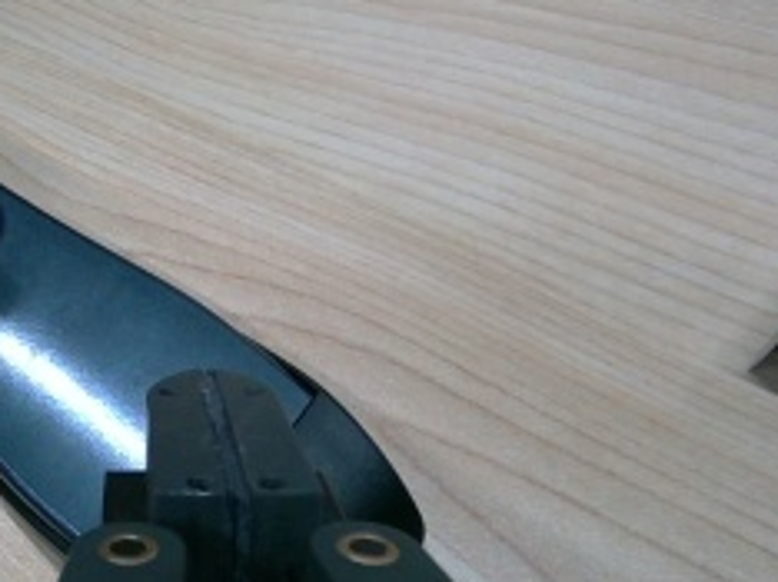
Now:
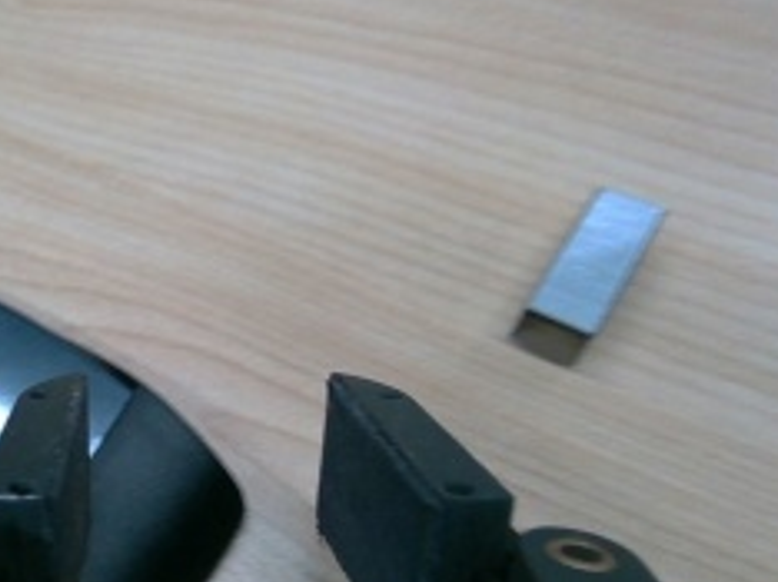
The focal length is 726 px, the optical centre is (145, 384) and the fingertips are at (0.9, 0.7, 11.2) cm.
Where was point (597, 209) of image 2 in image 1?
out of view
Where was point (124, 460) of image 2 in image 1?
[304, 465]
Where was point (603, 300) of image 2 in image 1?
out of view
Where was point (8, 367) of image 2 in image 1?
[177, 354]
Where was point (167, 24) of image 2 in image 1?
[352, 7]
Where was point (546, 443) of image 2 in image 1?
out of view
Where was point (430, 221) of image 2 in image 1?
[651, 233]
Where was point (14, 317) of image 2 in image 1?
[186, 301]
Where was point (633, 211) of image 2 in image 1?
out of view
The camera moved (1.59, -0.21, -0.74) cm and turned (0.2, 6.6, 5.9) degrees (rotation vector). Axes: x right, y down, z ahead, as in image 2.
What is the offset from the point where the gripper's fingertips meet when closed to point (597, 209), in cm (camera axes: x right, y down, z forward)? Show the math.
In image 1: out of view, so can't triangulate
Depth by eye ~ 14.0 cm
Right of the camera = (x - centre x) * depth / focal length = (597 - 145) * 14.0 / 726 = 8.7 cm
Down from the camera = (y - centre y) * depth / focal length = (209 - 384) * 14.0 / 726 = -3.4 cm
Offset = (right, down, depth) - fingertips = (8.7, -3.4, 14.0) - (0.9, 0.7, 11.2) = (7.8, -4.1, 2.8) cm
Between the fingers? no
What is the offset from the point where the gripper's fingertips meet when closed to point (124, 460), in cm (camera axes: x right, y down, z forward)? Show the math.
In image 1: (304, 465)
Lens distortion: small
Corrected for the turn = (304, 465) rotated by (-0.2, -6.6, -5.9) degrees = (226, 454)
Shift in x = 226 - 124 = 102 px
Pixels from centre = 226 - 145 = 81 px
Depth = (focal length * move right - pixels from centre * move ahead) / shift = (726 * 1.59 - 81 * (-0.74)) / 102 = (1154.34 - (-59.94)) / 102 = 1214.28 / 102 = 11.9 cm
Right of the camera = (x - centre x) * depth / focal length = (124 - 145) * 11.9 / 726 = -0.3 cm
Down from the camera = (y - centre y) * depth / focal length = (460 - 384) * 11.9 / 726 = 1.2 cm
Offset = (right, down, depth) - fingertips = (-0.3, 1.2, 11.9) - (0.9, 0.7, 11.2) = (-1.2, 0.5, 0.7) cm
Between the fingers? yes
